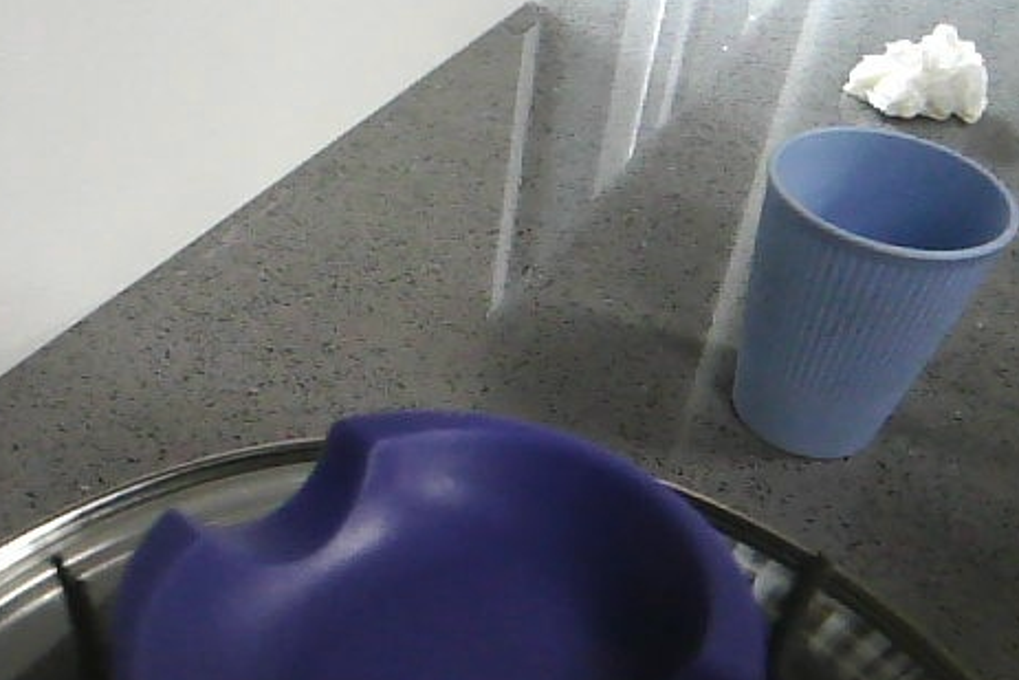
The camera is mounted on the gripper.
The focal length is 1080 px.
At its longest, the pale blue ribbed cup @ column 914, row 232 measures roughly 12.1 cm.
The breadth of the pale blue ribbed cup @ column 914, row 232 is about 7.2 cm.
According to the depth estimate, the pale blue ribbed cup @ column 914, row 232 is 40.3 cm from the camera.
